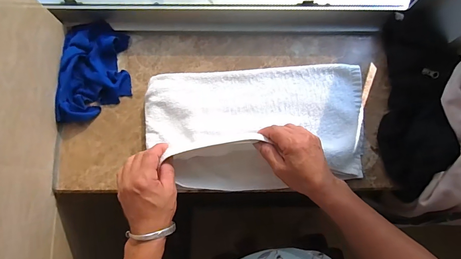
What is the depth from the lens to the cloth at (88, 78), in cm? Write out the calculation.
Edge pixels: (89, 23), (89, 122)
Real size across the line of sight: about 18.9 cm
Apparent size = 122 - 23 = 99 px
Focal length: about 300 px
Depth = focal length * real size / apparent size = 300 * 18.9 / 99 = 57.3 cm
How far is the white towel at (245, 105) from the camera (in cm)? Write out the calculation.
Edge pixels: (144, 136), (363, 123)
Real size across the line of sight: about 37.3 cm
Apparent size = sqrt((363 - 144)^2 + (136 - 123)^2) = 219 px
Depth = focal length * real size / apparent size = 300 * 37.3 / 219 = 51.1 cm
